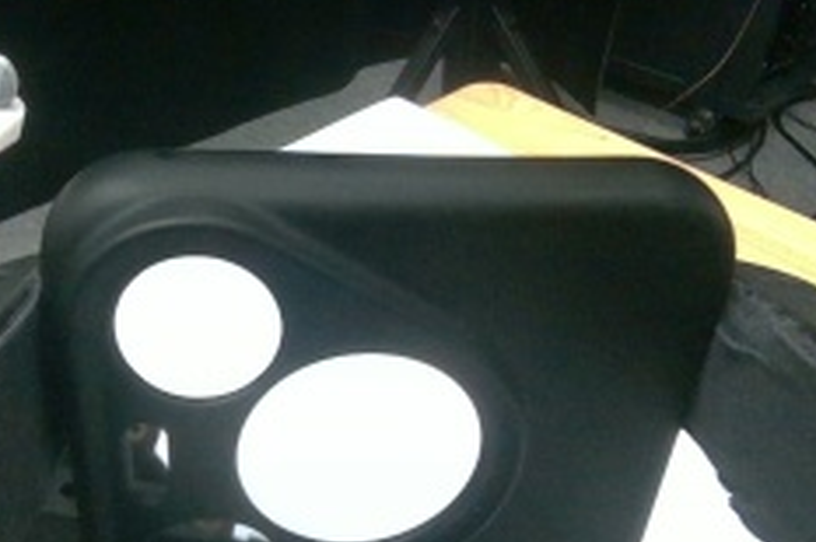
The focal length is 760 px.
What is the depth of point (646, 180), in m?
0.083
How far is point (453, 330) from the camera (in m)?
0.085
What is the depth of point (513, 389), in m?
0.088
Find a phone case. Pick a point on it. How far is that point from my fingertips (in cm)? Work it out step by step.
Where the fingertips would meet: pixel (359, 297), depth ≈ 11.2 cm
Phone case: pixel (383, 414), depth ≈ 8.9 cm
Forward = object depth - fingertip depth = 8.9 - 11.2 = -2.3 cm
Right of the fingertips ≈ 0.1 cm
Down from the fingertips ≈ 1.2 cm
Total distance = √(forward² + right² + down²) = √((-2.3)² + 0.1² + 1.2²) = 2.6 cm
